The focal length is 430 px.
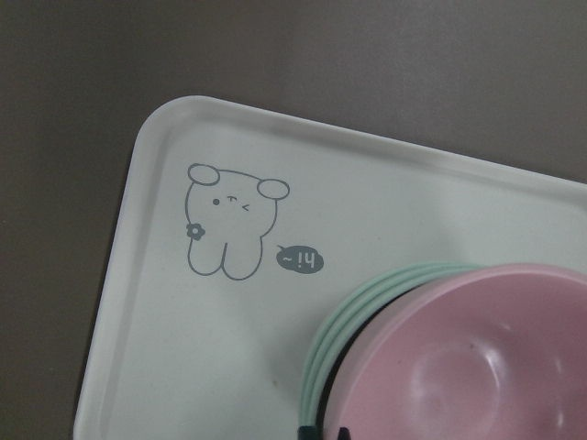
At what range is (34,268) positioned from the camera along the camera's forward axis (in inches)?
9.24

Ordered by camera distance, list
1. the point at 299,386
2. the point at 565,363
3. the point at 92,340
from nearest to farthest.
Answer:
the point at 565,363 → the point at 92,340 → the point at 299,386

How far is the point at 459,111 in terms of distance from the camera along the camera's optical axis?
0.887 feet

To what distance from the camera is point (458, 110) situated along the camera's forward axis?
0.887 ft

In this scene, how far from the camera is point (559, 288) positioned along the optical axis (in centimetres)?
17.7

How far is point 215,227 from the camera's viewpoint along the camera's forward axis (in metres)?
0.247

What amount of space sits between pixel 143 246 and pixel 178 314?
0.044 m

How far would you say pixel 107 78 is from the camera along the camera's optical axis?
244 mm

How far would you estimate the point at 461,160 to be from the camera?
26.3 cm

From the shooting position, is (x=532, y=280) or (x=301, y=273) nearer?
(x=532, y=280)

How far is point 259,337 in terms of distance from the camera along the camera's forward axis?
0.248 m

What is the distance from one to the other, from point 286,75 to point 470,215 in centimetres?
14.3

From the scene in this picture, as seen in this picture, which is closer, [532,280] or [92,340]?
[532,280]

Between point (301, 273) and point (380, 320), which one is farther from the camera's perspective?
point (301, 273)

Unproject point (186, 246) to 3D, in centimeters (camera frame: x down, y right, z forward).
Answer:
(1.4, -6.1, 24.4)

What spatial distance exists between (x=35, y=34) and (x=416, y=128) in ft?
0.752

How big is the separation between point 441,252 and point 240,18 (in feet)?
0.614

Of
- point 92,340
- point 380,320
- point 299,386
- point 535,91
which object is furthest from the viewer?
point 535,91

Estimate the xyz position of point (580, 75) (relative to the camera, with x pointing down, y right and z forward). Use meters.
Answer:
(-0.098, 0.191, 0.283)

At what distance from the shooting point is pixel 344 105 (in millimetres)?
261

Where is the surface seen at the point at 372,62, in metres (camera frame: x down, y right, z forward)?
(-0.099, 0.049, 0.264)

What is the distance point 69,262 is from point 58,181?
0.046 m

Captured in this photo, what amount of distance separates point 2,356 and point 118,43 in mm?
186
